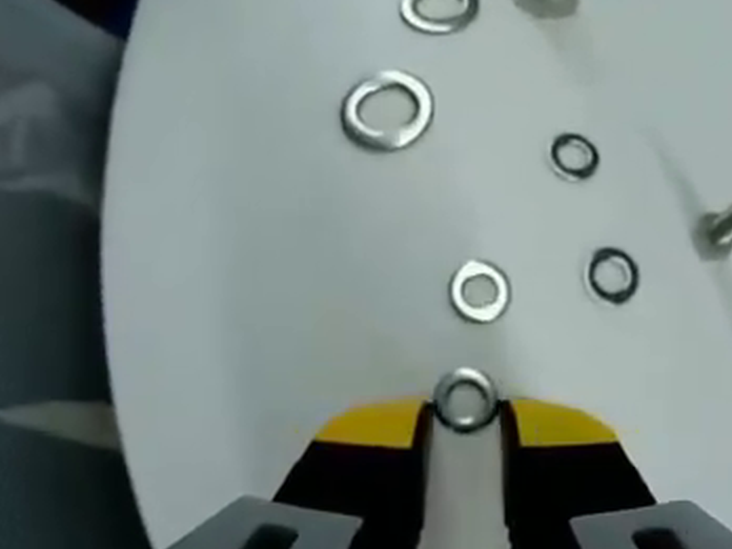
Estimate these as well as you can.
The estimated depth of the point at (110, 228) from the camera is 18 centimeters.
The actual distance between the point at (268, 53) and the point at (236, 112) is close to 3 centimeters.
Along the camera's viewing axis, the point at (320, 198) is 16 centimeters out.
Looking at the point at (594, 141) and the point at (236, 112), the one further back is the point at (236, 112).
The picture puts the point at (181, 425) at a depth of 14 centimeters.
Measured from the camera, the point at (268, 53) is 18 centimeters away.
